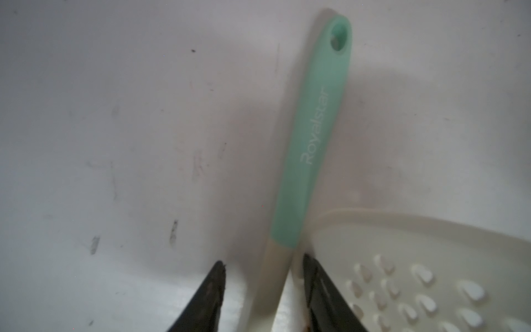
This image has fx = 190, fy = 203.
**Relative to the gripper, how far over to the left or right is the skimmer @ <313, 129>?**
right by 2.3 cm

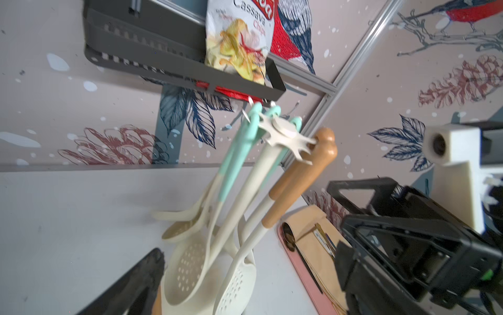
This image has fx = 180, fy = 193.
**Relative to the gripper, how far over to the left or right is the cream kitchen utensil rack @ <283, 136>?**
right by 3.2 cm

